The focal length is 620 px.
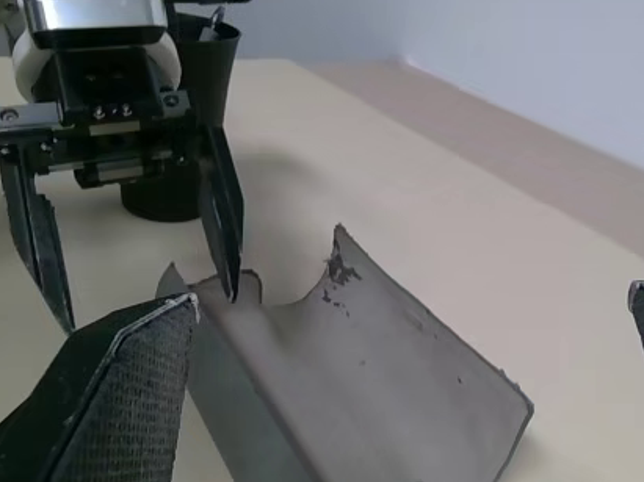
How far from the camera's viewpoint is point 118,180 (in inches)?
10.94

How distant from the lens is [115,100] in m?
0.24

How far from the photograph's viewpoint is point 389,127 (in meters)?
0.67

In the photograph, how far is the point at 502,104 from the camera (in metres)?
0.80

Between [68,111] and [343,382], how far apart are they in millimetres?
164

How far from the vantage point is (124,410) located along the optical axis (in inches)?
2.86

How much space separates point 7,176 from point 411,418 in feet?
0.63

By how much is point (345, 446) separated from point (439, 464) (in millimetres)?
40

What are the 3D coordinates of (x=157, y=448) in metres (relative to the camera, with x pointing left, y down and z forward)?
(0.022, 0.027, 0.082)

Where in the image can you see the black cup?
(210,66)

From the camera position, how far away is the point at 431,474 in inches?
9.66

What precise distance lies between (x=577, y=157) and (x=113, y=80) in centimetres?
54.9

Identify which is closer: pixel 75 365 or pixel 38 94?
pixel 75 365

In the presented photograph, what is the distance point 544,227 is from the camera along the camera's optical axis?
485 mm

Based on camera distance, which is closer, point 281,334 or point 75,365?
point 75,365

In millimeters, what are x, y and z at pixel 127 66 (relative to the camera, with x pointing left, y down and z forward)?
(74, -67, 247)

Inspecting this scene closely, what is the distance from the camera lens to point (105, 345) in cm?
7.4

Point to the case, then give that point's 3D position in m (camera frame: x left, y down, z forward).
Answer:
(359, 390), at (-0.018, 0.070, 0.288)

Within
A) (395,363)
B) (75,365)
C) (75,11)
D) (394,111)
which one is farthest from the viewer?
(394,111)
